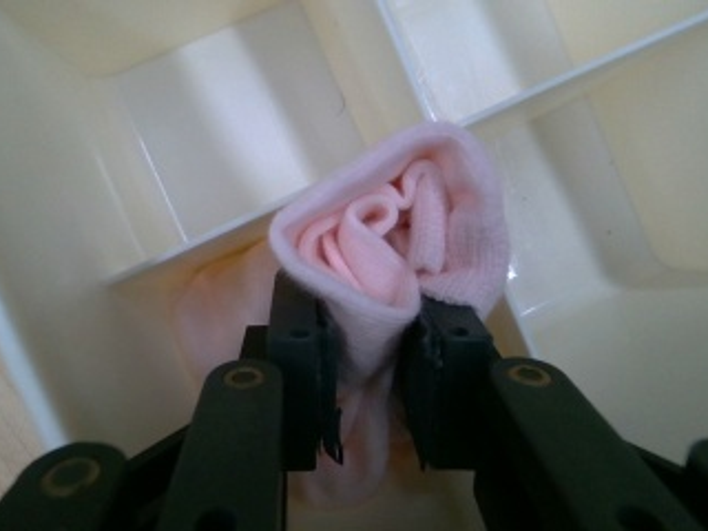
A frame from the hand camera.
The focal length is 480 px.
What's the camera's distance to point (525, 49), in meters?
Its depth is about 0.138m.
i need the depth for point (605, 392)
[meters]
Maybe 0.142m.
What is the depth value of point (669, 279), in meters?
It's 0.140m away.
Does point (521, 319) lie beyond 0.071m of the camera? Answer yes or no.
yes
